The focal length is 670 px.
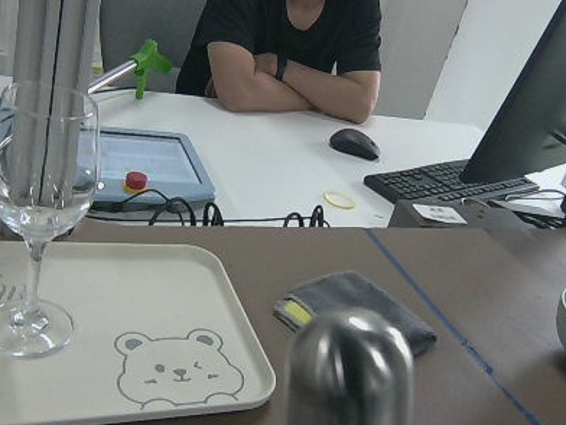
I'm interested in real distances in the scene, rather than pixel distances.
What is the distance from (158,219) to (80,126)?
0.464 metres

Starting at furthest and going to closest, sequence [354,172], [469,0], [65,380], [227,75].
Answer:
[469,0] > [227,75] > [354,172] > [65,380]

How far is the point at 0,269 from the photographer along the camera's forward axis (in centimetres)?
60.0

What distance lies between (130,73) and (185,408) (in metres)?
0.885

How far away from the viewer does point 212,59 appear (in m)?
1.438

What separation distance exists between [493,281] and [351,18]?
3.067 feet

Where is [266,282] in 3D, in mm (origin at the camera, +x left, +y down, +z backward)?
(17, 72, -693)

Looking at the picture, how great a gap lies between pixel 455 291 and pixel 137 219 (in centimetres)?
42.9

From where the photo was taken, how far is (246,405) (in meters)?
0.520

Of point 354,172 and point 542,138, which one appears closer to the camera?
point 542,138

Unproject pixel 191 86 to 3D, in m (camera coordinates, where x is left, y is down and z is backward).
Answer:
(0.216, -0.298, -1.590)

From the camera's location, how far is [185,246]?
688 millimetres

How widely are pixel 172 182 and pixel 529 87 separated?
53.2 centimetres

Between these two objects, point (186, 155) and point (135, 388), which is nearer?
point (135, 388)

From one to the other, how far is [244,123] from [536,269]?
69.8 centimetres

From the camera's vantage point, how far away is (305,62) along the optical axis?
1.612m

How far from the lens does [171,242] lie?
2.350ft

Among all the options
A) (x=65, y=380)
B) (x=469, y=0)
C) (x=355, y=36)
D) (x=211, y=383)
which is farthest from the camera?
(x=469, y=0)

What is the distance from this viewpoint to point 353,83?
1.547m

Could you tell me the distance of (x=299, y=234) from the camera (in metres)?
0.801

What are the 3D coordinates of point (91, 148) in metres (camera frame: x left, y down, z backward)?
(0.134, -0.045, -0.476)

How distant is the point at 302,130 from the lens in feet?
4.722

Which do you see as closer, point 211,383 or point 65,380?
point 65,380
